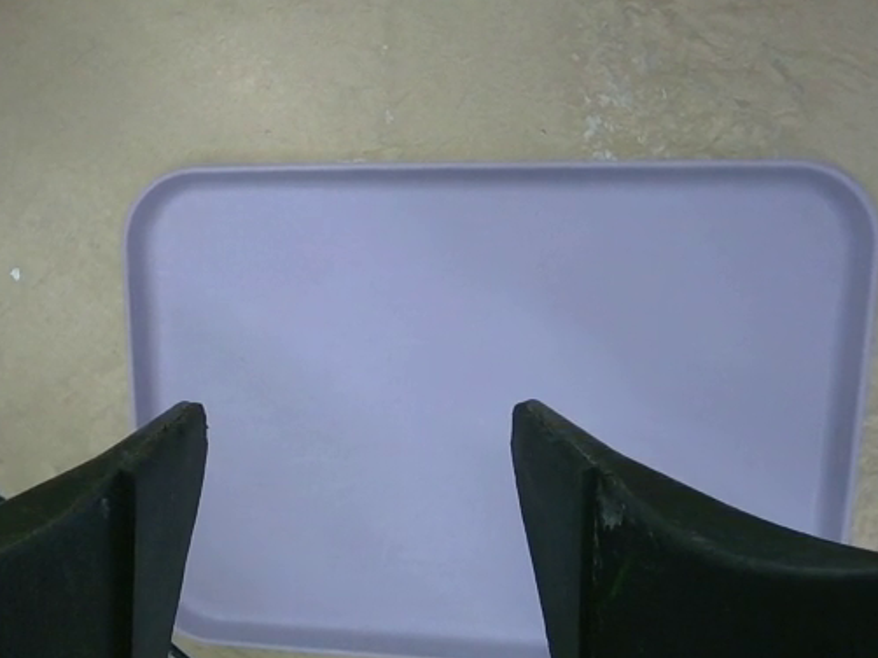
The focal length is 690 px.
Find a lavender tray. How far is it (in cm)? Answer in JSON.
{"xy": [492, 296], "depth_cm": 29.4}
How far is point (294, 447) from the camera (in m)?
0.317
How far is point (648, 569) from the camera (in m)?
0.079
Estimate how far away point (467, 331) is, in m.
0.298
